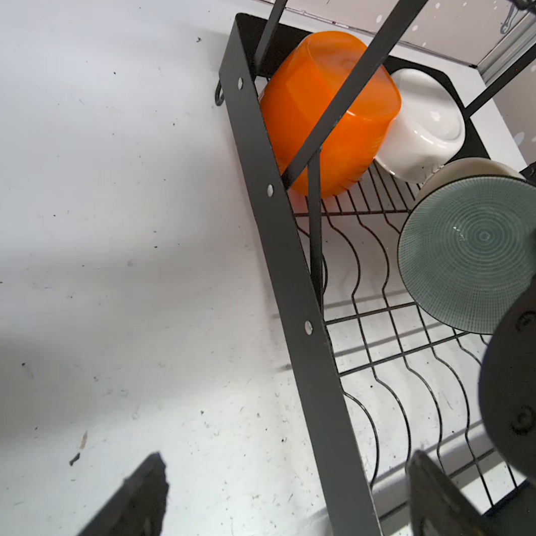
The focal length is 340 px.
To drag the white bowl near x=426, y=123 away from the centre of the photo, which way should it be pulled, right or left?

right

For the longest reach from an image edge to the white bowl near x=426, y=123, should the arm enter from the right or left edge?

left

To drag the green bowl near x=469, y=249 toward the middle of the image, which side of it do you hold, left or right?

left

